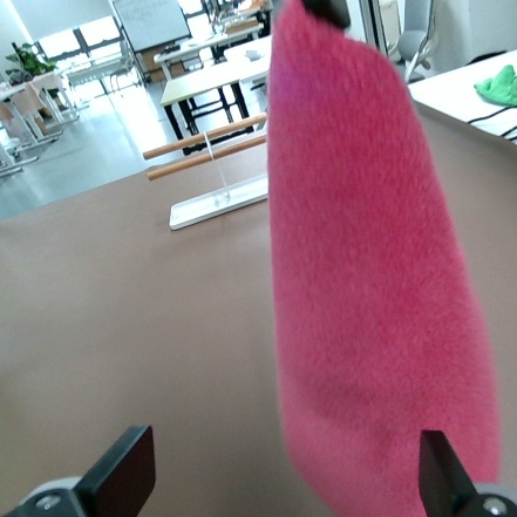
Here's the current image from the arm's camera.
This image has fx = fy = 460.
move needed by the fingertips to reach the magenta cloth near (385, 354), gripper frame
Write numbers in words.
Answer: Right four centimetres, then up three centimetres, then forward three centimetres.
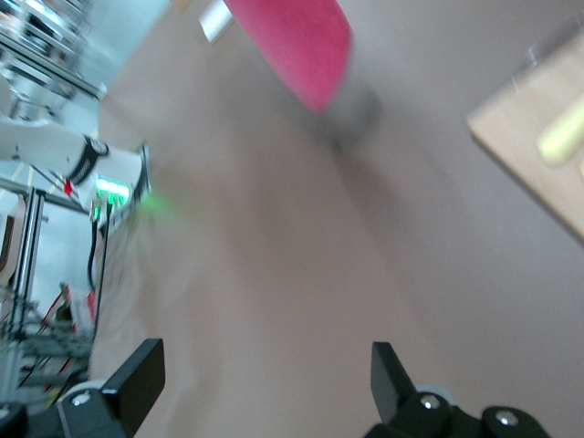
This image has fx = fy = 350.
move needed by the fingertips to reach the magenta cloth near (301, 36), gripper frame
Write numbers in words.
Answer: Right two centimetres, then up twenty-one centimetres, then forward eighteen centimetres.
